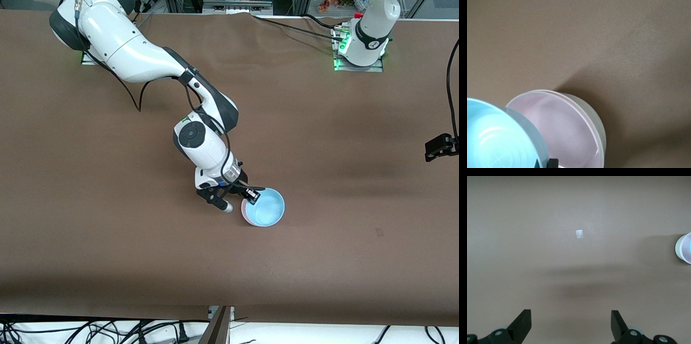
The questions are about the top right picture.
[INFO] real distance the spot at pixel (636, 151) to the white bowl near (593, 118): 5.8 cm
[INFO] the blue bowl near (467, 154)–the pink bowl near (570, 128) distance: 10.9 cm
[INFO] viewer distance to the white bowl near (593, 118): 20.0 cm
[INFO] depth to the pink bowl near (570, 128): 22.6 cm
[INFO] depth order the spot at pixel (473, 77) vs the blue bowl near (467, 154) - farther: The spot at pixel (473, 77)
